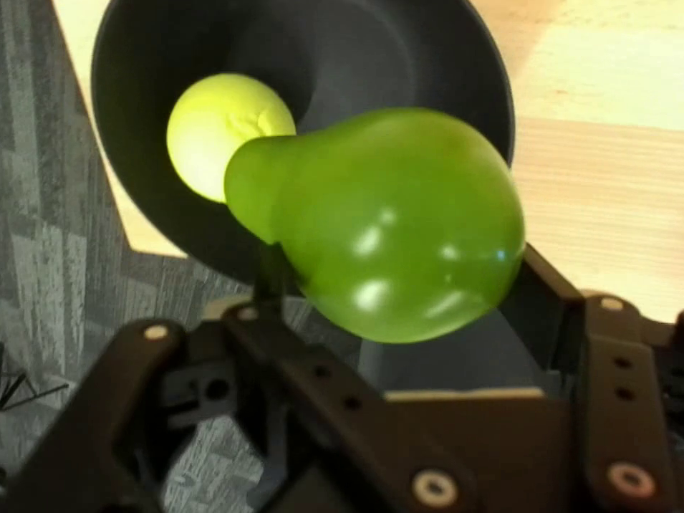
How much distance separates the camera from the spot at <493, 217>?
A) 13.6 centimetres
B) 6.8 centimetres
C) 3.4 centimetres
A)
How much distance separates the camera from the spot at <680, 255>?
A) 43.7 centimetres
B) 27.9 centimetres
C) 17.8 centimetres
B)
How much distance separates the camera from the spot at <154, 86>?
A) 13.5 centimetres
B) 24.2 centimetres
B)
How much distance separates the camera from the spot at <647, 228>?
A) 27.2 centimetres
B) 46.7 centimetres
A)
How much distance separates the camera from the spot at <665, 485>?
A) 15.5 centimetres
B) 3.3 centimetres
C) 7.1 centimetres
C)
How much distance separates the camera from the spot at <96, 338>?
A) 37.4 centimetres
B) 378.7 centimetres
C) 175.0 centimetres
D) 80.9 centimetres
C)
